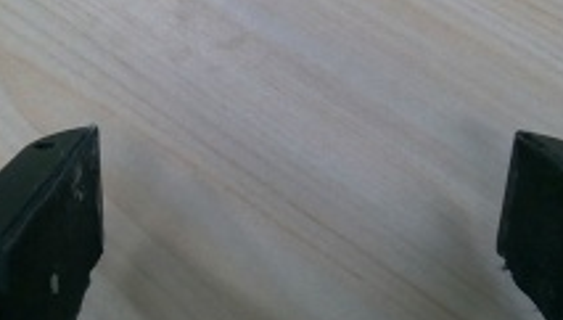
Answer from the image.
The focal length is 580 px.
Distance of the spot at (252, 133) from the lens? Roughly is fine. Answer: 12 cm.
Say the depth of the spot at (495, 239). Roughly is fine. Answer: 12 cm.
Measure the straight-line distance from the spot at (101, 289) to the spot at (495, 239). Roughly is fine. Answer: 8 cm.
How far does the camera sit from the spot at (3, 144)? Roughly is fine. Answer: 12 cm.
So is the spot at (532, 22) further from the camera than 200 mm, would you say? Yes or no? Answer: No.
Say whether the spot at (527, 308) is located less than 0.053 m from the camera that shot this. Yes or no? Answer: No.
